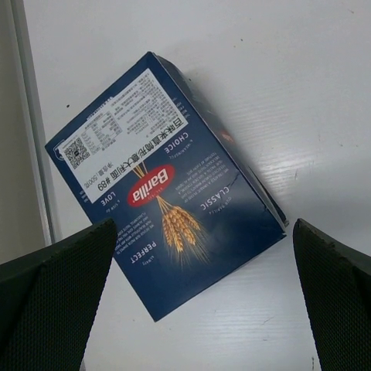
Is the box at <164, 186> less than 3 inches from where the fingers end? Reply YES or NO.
NO

